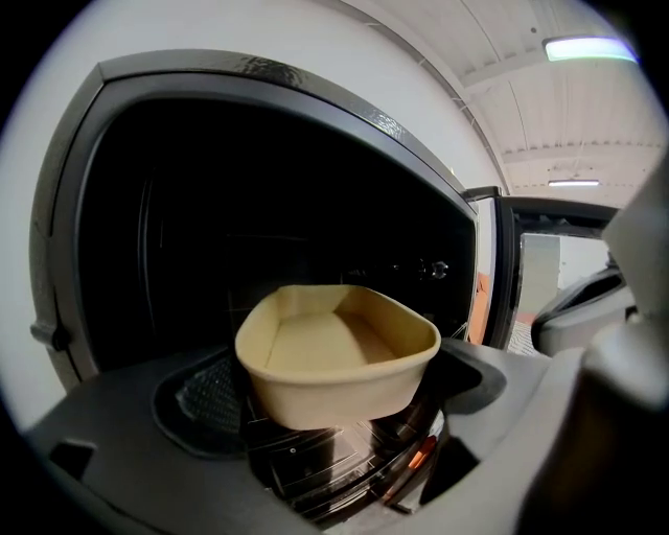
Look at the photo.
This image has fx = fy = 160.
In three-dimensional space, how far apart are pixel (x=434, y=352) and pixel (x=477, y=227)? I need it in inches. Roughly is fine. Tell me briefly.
approx 8 in
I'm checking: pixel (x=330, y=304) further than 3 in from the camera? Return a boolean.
true
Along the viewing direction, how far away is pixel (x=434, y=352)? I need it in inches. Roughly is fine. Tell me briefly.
It's 3 in away.
